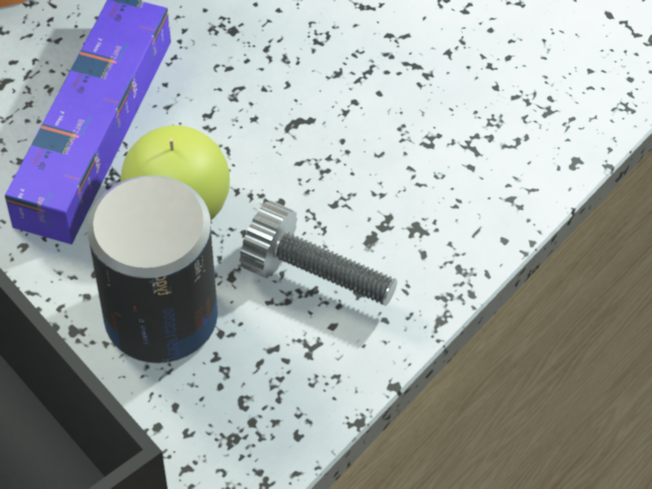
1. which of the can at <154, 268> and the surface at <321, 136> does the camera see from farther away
the surface at <321, 136>
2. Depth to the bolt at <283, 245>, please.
117 cm
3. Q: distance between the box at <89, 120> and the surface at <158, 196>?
14 cm
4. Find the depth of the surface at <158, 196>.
110 cm
